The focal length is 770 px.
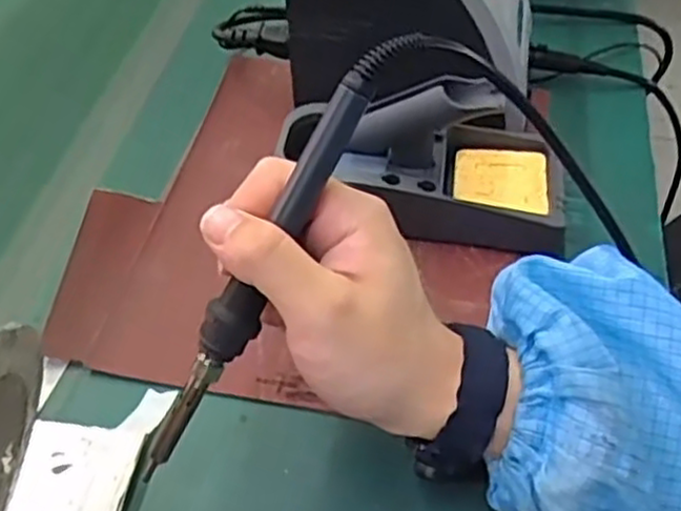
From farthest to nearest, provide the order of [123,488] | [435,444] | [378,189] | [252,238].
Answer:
1. [378,189]
2. [123,488]
3. [435,444]
4. [252,238]

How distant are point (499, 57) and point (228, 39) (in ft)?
0.61

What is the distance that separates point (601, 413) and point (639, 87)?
12.92 inches

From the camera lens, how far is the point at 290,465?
0.36m

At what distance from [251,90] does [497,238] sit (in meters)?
0.22

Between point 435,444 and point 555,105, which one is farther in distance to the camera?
point 555,105

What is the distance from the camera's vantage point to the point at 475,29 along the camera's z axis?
17.95 inches

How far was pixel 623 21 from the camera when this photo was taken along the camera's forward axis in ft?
1.89

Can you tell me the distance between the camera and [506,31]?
0.47 metres

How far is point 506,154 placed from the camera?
0.46 metres

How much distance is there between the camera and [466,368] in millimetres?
305

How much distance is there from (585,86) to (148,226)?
31.1 cm

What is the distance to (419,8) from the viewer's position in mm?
441

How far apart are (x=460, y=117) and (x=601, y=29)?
22.8 cm

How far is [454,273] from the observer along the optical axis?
1.418 ft

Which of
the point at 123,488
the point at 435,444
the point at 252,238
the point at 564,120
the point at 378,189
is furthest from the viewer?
the point at 564,120

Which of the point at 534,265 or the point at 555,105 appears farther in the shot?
the point at 555,105

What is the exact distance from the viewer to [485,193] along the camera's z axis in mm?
442

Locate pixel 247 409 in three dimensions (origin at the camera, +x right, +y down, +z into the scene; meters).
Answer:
(-0.046, 0.076, 0.380)

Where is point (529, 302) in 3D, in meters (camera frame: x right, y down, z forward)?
(0.075, 0.019, 0.306)

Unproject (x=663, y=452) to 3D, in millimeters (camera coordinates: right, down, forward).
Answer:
(128, 78, 304)

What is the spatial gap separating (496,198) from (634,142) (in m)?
0.14

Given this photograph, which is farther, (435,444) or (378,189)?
(378,189)
